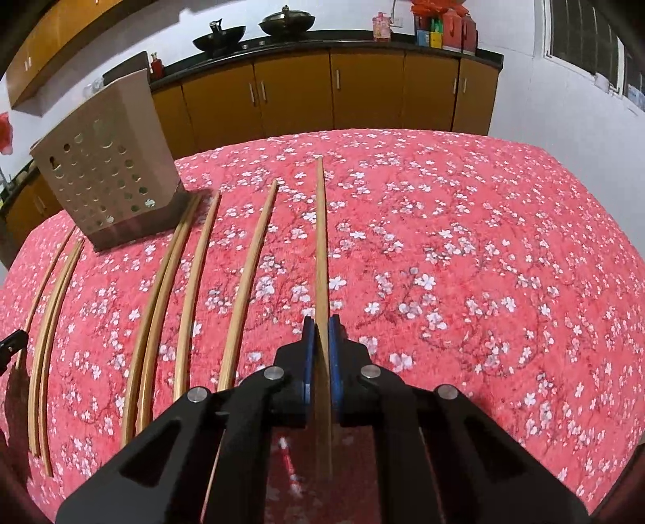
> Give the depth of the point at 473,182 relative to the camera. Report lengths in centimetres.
22.1 centimetres.
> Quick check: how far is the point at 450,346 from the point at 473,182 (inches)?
7.5 inches.
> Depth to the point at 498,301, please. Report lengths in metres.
0.130 metres.
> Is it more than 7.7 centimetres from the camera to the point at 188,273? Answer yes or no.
Yes.
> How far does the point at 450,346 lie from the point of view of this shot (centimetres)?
11.6 centimetres.
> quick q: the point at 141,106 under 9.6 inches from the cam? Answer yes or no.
Yes.
